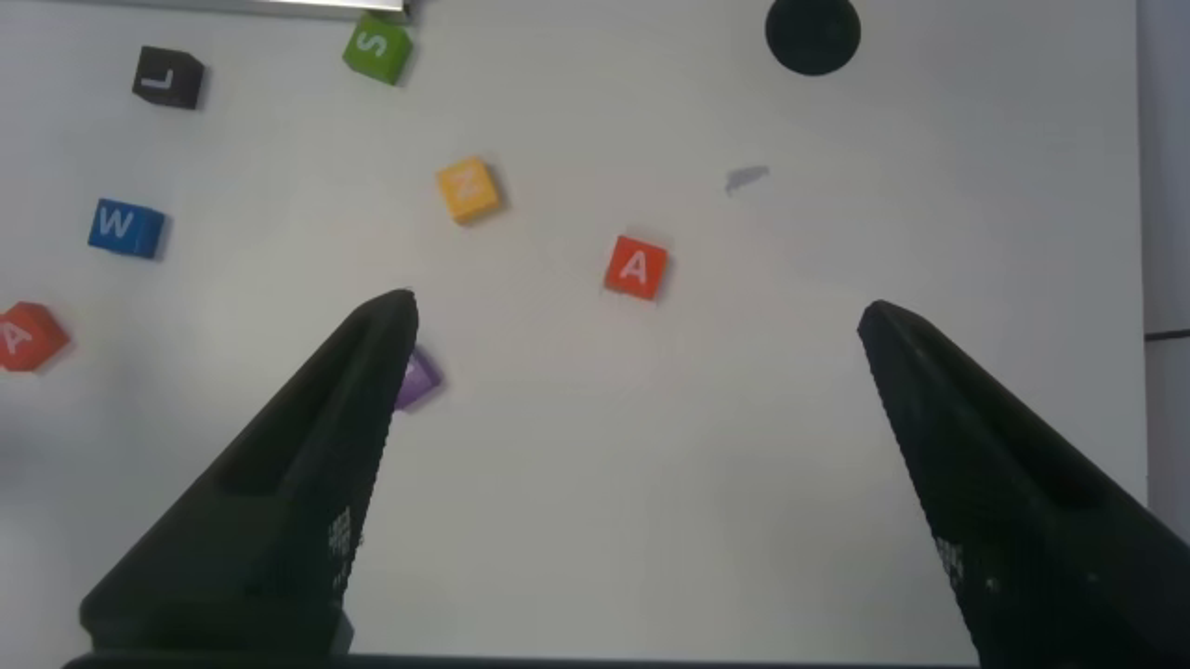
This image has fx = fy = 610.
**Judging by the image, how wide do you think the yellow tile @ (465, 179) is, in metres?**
Approximately 0.030 m.

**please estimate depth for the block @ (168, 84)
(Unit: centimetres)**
Approximately 35.3 cm.

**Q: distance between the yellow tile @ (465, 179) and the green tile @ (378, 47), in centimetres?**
Approximately 9.6 cm.

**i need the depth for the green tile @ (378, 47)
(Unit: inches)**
Approximately 13.9 in.

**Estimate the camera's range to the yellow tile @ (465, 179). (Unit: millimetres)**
Approximately 349 mm.

